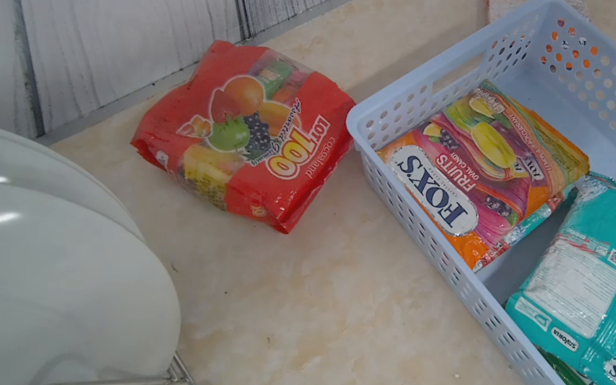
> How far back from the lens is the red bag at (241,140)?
35.8 cm.
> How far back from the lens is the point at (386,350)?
30.3 cm.
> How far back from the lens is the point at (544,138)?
30.5 cm.
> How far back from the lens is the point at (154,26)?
44.3 cm.
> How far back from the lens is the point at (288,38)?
46.4 cm.
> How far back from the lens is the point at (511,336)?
23.4 cm.
